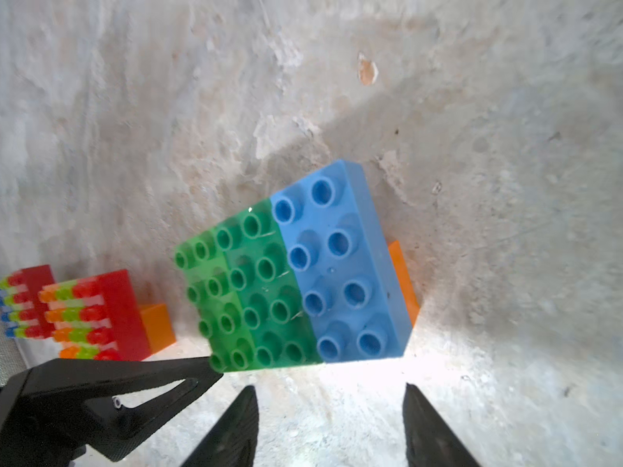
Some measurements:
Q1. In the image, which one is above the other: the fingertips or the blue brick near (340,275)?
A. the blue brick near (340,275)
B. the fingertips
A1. A

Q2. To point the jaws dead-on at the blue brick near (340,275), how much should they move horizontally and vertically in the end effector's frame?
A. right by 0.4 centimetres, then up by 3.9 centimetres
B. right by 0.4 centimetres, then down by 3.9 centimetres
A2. A

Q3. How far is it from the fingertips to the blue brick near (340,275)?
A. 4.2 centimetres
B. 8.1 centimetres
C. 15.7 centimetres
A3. A

